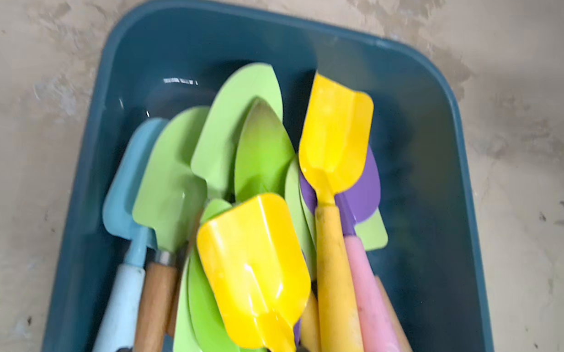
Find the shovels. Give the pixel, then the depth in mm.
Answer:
[172, 178], 200 mm

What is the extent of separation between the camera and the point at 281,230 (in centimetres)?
21.4

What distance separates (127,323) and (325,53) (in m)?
0.207

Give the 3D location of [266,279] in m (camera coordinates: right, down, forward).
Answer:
(-0.012, 0.063, 0.205)

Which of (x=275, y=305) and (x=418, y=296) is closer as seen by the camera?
(x=275, y=305)

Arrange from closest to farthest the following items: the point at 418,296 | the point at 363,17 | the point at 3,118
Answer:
1. the point at 3,118
2. the point at 418,296
3. the point at 363,17

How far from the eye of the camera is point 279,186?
242 millimetres

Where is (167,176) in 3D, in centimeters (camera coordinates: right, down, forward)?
(-7.9, 0.1, 19.7)

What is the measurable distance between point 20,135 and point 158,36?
123 mm

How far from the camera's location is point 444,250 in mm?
247

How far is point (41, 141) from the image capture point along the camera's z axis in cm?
19.1

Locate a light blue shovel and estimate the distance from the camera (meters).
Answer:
(128, 182), 0.177 meters

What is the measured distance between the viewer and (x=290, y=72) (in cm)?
23.6

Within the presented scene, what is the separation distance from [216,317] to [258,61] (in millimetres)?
168

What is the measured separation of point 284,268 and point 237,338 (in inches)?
2.03

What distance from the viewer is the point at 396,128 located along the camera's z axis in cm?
28.3

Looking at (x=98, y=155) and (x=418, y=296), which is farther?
(x=418, y=296)

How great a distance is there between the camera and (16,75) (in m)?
0.191

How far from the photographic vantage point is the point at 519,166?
356 mm
